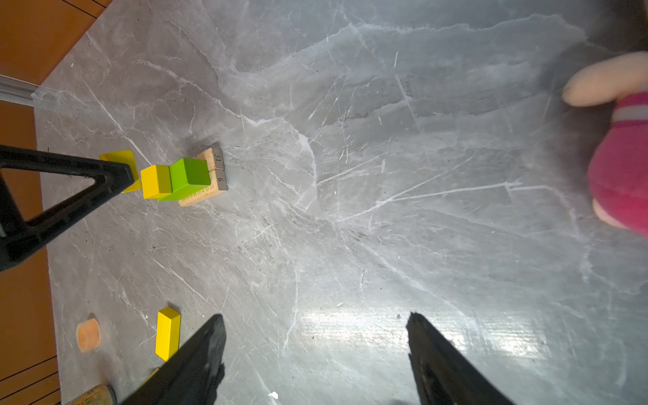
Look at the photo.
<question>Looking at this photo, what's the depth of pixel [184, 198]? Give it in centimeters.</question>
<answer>28.8 cm</answer>
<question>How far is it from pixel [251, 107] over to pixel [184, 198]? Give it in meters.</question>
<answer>0.137 m</answer>
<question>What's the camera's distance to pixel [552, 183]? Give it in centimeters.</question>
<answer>15.0 cm</answer>
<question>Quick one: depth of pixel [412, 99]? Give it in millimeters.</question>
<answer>187 mm</answer>
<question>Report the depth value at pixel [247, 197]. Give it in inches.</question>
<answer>10.4 in</answer>
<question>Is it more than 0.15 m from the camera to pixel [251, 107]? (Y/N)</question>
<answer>Y</answer>
